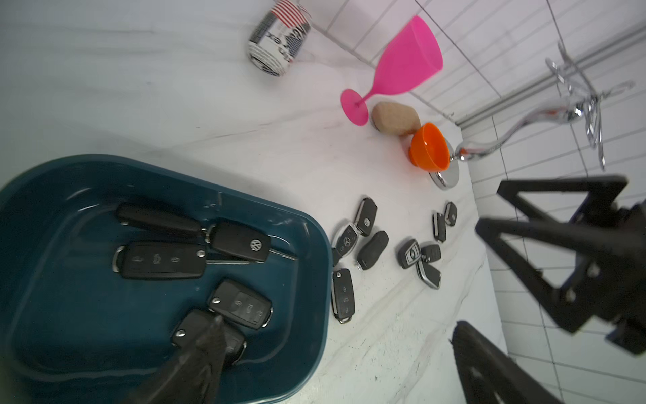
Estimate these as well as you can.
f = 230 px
Question: In comparison to the black flip car key seen at 239,303, how is the VW-badged flip key seen at 366,215 placed relative to the camera: closer or farther?
Answer: farther

Question: Taking the VW-badged flip key seen at 366,215 as the fixed target, in which direction, right or left, must the black flip car key seen at 239,303 travel within the frame?
Answer: right

Question: which way does the black flip car key seen at 239,303 move in the image to get to the VW-badged flip key seen at 366,215, up or down?
Answer: up

